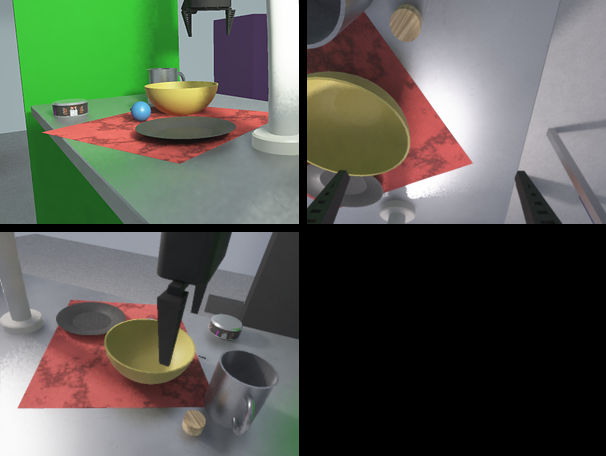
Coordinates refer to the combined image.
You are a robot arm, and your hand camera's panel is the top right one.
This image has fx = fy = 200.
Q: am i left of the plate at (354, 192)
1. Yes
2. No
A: 2.
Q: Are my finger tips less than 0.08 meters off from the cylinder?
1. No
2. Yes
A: 1.
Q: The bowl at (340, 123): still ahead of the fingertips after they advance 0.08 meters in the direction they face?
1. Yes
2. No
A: 1.
